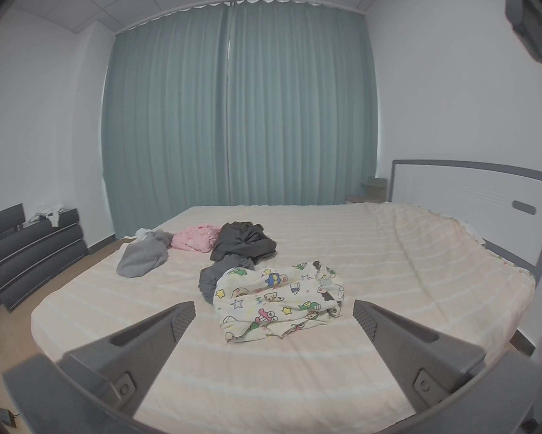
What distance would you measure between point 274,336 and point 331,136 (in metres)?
1.862

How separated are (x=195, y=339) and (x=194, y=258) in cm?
36.7

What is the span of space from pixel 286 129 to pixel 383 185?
1149 mm

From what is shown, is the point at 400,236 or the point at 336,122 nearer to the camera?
the point at 400,236

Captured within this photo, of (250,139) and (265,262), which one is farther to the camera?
(250,139)

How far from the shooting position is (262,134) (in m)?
1.617

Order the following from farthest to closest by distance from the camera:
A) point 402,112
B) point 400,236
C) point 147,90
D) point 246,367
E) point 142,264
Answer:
point 147,90 > point 402,112 > point 400,236 > point 142,264 > point 246,367

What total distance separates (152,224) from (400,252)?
232.2 centimetres

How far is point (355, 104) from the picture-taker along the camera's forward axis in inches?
61.02

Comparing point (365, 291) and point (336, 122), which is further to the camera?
point (336, 122)

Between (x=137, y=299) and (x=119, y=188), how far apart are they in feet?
6.650

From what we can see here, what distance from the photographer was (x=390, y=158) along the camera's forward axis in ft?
4.841

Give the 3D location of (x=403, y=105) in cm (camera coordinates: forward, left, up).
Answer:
(114.7, -123.5, 104.9)

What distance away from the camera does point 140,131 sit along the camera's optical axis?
1483 mm

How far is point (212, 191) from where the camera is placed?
1729mm

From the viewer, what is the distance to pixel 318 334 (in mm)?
298

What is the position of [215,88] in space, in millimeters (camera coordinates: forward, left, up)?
(1429, 563, 1306)

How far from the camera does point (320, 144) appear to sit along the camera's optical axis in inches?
66.03

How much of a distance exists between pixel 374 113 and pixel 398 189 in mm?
944

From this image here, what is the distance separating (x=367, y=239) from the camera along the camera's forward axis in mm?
748

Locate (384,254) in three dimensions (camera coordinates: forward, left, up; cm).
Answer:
(58.9, -45.5, -15.1)

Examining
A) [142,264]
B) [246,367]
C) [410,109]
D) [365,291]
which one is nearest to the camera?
[246,367]

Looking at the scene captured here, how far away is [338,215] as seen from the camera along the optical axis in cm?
118.2
